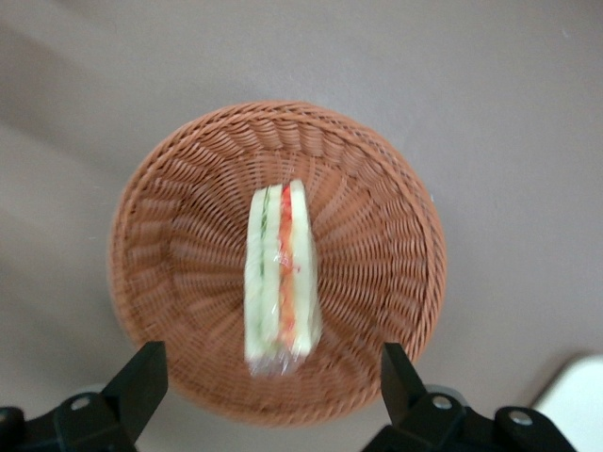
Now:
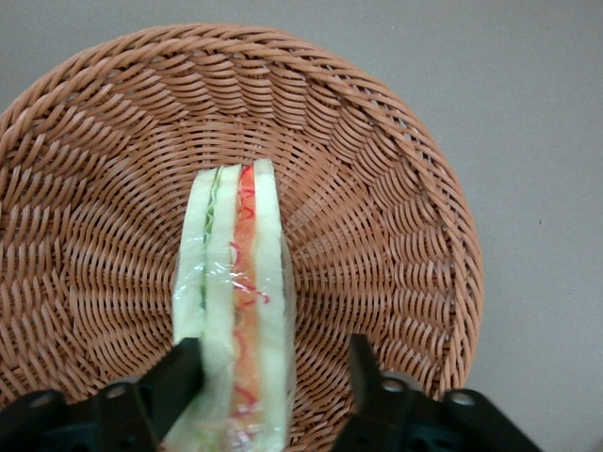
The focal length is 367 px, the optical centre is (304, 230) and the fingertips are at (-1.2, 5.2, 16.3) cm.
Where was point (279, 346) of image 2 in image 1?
[306, 296]
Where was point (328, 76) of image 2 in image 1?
[335, 129]
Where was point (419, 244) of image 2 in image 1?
[404, 228]
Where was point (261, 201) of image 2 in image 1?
[295, 209]
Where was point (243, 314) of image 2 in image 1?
[285, 279]
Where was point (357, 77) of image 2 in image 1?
[355, 127]
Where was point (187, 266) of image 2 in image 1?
[251, 252]
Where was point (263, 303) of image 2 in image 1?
[296, 272]
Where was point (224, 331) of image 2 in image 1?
[274, 289]
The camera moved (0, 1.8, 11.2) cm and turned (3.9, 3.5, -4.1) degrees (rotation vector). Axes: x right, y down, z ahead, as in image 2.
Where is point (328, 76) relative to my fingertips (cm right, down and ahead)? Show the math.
Match in image 1: (335, 129)
Lens distortion: small
Without the rotation = (335, 129) rotated by (-3.9, -3.5, 4.1) degrees = (318, 157)
Disparity in y = 157 − 76 = 81 px
Pixels from centre = 157 − 230 = -73 px
Depth = (focal length × move down − pixels from centre × move ahead) ÷ disparity = (367 × 1.8 − (-73) × 11.2) ÷ 81 = (660.6 − (-817.6)) ÷ 81 = 1478.2 ÷ 81 = 18.2 cm
Right of the camera = (x − centre x) × depth ÷ focal length = (328 − 304) × 18.2 ÷ 367 = 1.2 cm
Down from the camera = (y − centre y) × depth ÷ focal length = (76 − 230) × 18.2 ÷ 367 = -7.6 cm
From the fingertips = (right, down, depth) − fingertips = (1.2, -7.6, 18.2) − (-1.2, 5.2, 16.3) = (2.4, -12.8, 1.9) cm
Between the fingers? no
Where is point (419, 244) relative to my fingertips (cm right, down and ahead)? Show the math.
Match in image 1: (404, 228)
Lens distortion: small
Without the rotation = (404, 228) rotated by (-3.9, -3.5, 4.1) degrees = (380, 259)
Disparity in x = 380 − 419 = -39 px
Pixels from centre = 380 − 304 = 76 px
Depth = (focal length × move right − pixels from centre × move ahead) ÷ disparity = (367 × 0 − 76 × 11.2) ÷ (-39) = (0 − 851.2) ÷ (-39) = -851.2 ÷ (-39) = 21.8 cm
Right of the camera = (x − centre x) × depth ÷ focal length = (419 − 304) × 21.8 ÷ 367 = 6.8 cm
Down from the camera = (y − centre y) × depth ÷ focal length = (244 − 230) × 21.8 ÷ 367 = 0.8 cm
From the fingertips = (right, down, depth) − fingertips = (6.8, 0.8, 21.8) − (-1.2, 5.2, 16.3) = (8.0, -4.4, 5.5) cm
Between the fingers? no
